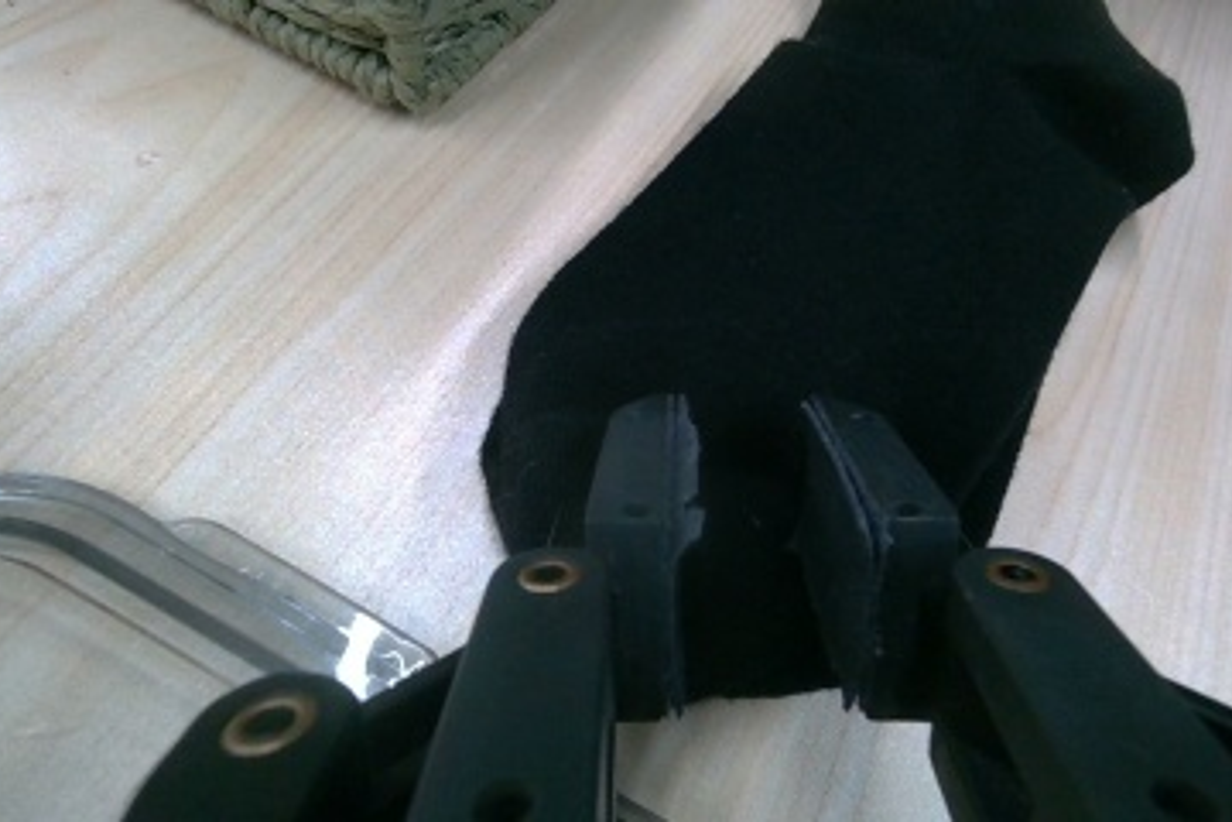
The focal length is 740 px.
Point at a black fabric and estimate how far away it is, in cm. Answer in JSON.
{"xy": [850, 258], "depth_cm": 12.1}
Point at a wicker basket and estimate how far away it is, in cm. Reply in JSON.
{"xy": [405, 49], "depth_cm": 12.8}
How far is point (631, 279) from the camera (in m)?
0.111
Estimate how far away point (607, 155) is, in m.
0.148
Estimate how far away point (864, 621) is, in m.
0.074
